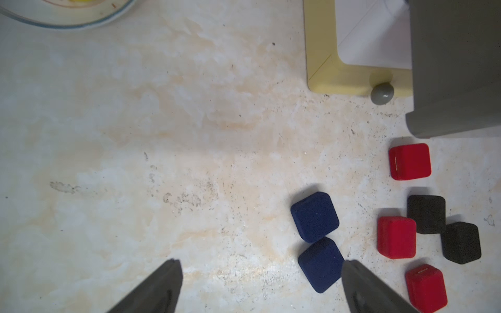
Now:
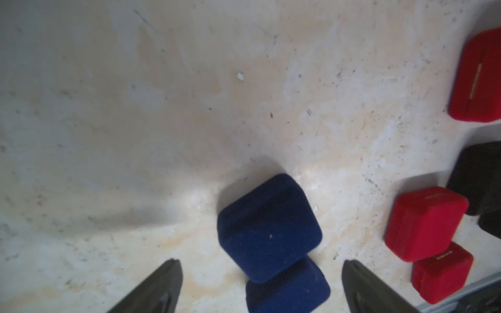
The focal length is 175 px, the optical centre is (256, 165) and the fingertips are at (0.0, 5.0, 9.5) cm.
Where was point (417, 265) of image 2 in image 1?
[407, 278]
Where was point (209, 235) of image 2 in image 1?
[284, 218]
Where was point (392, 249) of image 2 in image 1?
[382, 253]
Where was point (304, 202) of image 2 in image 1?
[330, 200]
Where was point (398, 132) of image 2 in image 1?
[369, 182]
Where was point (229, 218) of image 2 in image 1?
[297, 205]
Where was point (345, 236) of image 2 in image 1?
[352, 239]
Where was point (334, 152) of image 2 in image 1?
[341, 187]
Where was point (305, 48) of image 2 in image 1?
[326, 147]
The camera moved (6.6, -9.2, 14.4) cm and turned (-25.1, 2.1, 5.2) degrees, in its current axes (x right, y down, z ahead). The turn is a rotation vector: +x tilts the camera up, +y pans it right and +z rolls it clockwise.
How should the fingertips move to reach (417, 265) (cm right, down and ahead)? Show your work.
Same point in image 1: (407, 278)
Lens distortion: small
Without the rotation = (407, 278) rotated by (25.1, -2.1, -5.2) degrees = (381, 176)
Disparity in y = 176 - 265 = -89 px
Pixels from centre = 176 - 165 = 11 px
Depth = (focal length * move down - pixels from centre * move ahead) / disparity = (175 * (-9.2) - 11 * 14.4) / (-89) = (-1610 - 158.4) / (-89) = -1768.4 / (-89) = 19.9 cm
Right of the camera ~ 18.3 cm
Down from the camera ~ 10.5 cm
From the fingertips = (right, down, depth) - fingertips = (18.3, 10.5, 19.9) - (0.0, 5.0, 9.5) = (18.3, 5.5, 10.4) cm
Would the fingertips close on that exact spot? no
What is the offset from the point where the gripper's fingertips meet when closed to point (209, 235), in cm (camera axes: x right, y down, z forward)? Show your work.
Same point in image 1: (284, 218)
Lens distortion: small
Without the rotation = (284, 218) rotated by (25.1, -2.1, -5.2) degrees = (278, 137)
Disparity in y = 137 - 235 = -98 px
Pixels from centre = 137 - 165 = -28 px
Depth = (focal length * move down - pixels from centre * move ahead) / disparity = (175 * (-9.2) - (-28) * 14.4) / (-98) = (-1610 - (-403.2)) / (-98) = -1206.8 / (-98) = 12.3 cm
Right of the camera ~ -3.3 cm
Down from the camera ~ 4.5 cm
From the fingertips = (right, down, depth) - fingertips = (-3.3, 4.5, 12.3) - (0.0, 5.0, 9.5) = (-3.3, -0.5, 2.8) cm
Would the fingertips close on that exact spot? no
